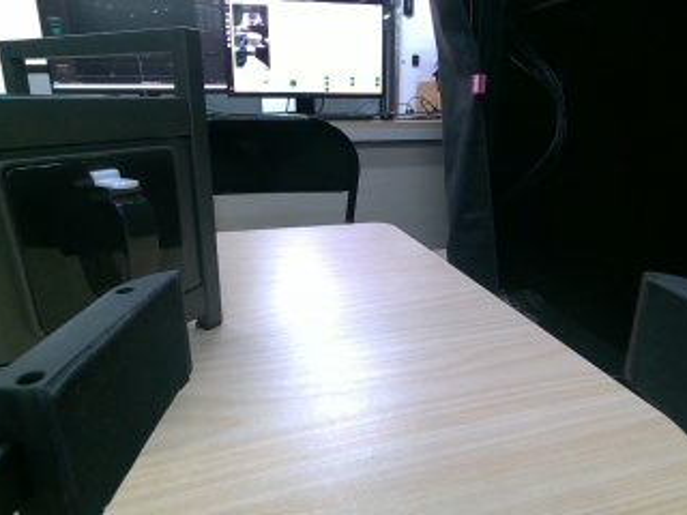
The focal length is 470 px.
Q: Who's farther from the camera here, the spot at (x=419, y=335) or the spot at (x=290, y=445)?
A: the spot at (x=419, y=335)
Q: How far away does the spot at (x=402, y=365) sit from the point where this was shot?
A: 294 millimetres
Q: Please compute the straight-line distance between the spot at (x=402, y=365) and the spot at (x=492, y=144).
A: 1211 millimetres
